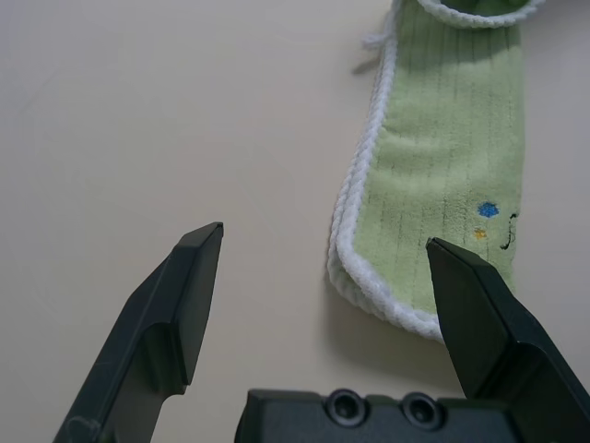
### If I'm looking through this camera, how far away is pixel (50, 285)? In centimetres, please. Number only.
23.2

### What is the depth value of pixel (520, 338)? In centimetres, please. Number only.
7.8

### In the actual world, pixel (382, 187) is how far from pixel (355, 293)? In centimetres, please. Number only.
7.0

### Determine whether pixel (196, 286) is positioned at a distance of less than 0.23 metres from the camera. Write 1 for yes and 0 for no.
1

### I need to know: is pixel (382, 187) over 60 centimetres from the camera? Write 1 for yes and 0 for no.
0

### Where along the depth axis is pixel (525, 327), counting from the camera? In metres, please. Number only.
0.080

